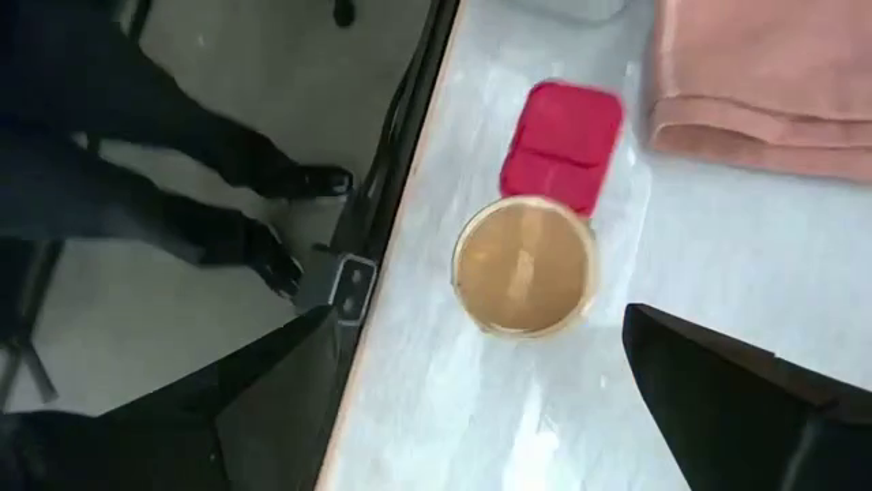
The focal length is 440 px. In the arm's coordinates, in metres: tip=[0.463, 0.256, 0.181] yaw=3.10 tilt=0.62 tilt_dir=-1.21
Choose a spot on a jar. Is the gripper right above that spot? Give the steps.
Jar: at (525, 266)
Going straight down, the gripper lands at: (518, 330)
Gap right in the picture ≈ 0.003 m
Gap up in the picture ≈ 0.025 m
Picture right, in the arm's axes = (cos(yaw), sin(yaw)) = (cos(3.10), sin(3.10)) = (-0.999, 0.042)
Picture up, in the arm's axes = (-sin(yaw), cos(yaw)) = (-0.042, -0.999)
Move = gap right × picture right + gap up × picture up = 0.003 × (-0.999, 0.042) + 0.025 × (-0.042, -0.999) = (-0.004, -0.025) m
New position = tip + move = (0.463, 0.256) + (-0.004, -0.025) = (0.459, 0.231) m
Length of the move = √((-0.004)² + (-0.025)²) = 0.025 m
Lined up (within 0.02 m)? 0.025 ≥ 0.02, so no
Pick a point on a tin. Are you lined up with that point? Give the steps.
Tin: at (562, 130)
Going straight down, the gripper lands at: (518, 330)
Gap right in the picture ≈ 0.021 m
Gap up in the picture ≈ 0.095 m
Picture right, in the arm's axes = (cos(yaw), sin(yaw)) = (cos(3.10), sin(3.10)) = (-0.999, 0.042)
Picture up, in the arm's axes = (-sin(yaw), cos(yaw)) = (-0.042, -0.999)
Move = gap right × picture right + gap up × picture up = 0.021 × (-0.999, 0.042) + 0.095 × (-0.042, -0.999) = (-0.025, -0.094) m
New position = tip + move = (0.463, 0.256) + (-0.025, -0.094) = (0.438, 0.162) m
Length of the move = √((-0.025)² + (-0.094)²) = 0.097 m
Lined up (within 0.02 m)? 0.097 ≥ 0.02, so no
